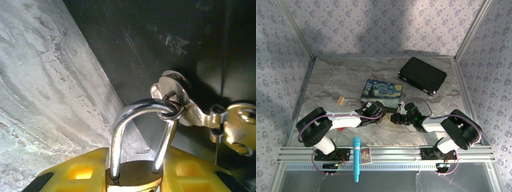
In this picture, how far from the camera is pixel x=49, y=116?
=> Approx. 8.5 centimetres
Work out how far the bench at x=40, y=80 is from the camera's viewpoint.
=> Approx. 7.6 centimetres
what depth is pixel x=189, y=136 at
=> Approx. 7.8 centimetres
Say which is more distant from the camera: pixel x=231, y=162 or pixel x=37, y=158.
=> Pixel x=37, y=158
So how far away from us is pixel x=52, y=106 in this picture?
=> Approx. 8.4 centimetres
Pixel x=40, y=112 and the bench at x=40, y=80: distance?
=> Approx. 1.7 centimetres
